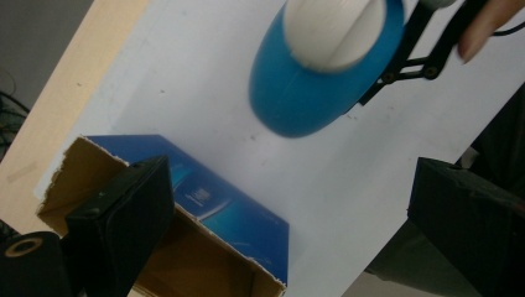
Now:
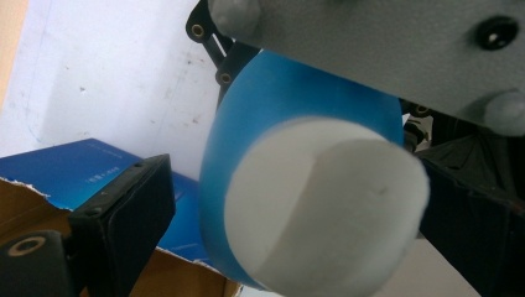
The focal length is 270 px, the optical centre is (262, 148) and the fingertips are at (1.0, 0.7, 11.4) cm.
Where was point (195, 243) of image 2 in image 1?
[248, 243]
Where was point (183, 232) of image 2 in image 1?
[239, 231]
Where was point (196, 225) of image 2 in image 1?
[248, 230]
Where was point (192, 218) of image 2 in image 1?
[243, 223]
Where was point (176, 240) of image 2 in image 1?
[234, 236]
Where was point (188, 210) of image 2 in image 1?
[240, 217]
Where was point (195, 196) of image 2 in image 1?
[245, 208]
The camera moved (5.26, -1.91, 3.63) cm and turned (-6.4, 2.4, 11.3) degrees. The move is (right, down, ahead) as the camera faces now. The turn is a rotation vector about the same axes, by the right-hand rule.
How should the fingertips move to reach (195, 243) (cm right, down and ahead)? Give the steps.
Same point in image 1: (248, 243)
Lens distortion: small
Without the rotation = (248, 243) rotated by (6.4, -2.4, -11.3) degrees = (253, 213)
Parallax in x = 253 - 195 = 58 px
Pixels from centre = 253 - 262 = -9 px
Depth = (focal length × move right - pixels from centre × move ahead) / parallax = (270 × 5.26 - (-9) × 3.63) / 58 = (1420.2 - (-32.67)) / 58 = 1452.87 / 58 = 25.0 cm
Right of the camera = (x - centre x) × depth / focal length = (195 - 262) × 25.0 / 270 = -6.2 cm
Down from the camera = (y - centre y) × depth / focal length = (243 - 148) × 25.0 / 270 = 8.8 cm
Offset = (right, down, depth) - fingertips = (-6.2, 8.8, 25.0) - (1.0, 0.7, 11.4) = (-7.2, 8.1, 13.6) cm
Between the fingers? no
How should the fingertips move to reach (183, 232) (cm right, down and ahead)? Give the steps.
Same point in image 1: (239, 231)
Lens distortion: small
Without the rotation = (239, 231) rotated by (6.4, -2.4, -11.3) degrees = (242, 203)
Parallax in x = 242 - 183 = 59 px
Pixels from centre = 242 - 262 = -20 px
Depth = (focal length × move right - pixels from centre × move ahead) / parallax = (270 × 5.26 - (-20) × 3.63) / 59 = (1420.2 - (-72.6)) / 59 = 1492.8 / 59 = 25.3 cm
Right of the camera = (x - centre x) × depth / focal length = (183 - 262) × 25.3 / 270 = -7.4 cm
Down from the camera = (y - centre y) × depth / focal length = (232 - 148) × 25.3 / 270 = 7.9 cm
Offset = (right, down, depth) - fingertips = (-7.4, 7.9, 25.3) - (1.0, 0.7, 11.4) = (-8.4, 7.2, 13.9) cm
Between the fingers? no
